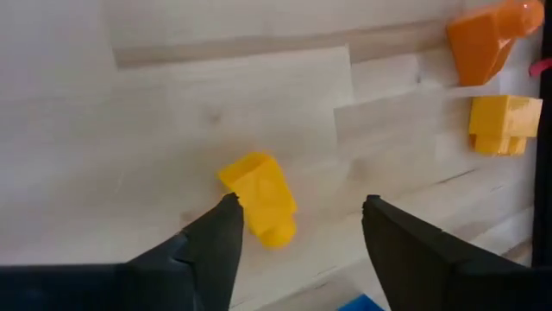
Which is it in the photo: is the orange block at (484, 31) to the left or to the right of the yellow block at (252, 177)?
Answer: right
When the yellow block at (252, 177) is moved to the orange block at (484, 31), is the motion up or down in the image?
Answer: up
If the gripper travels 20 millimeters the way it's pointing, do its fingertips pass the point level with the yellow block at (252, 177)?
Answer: nope
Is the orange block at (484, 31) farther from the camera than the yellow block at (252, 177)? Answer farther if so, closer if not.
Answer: farther
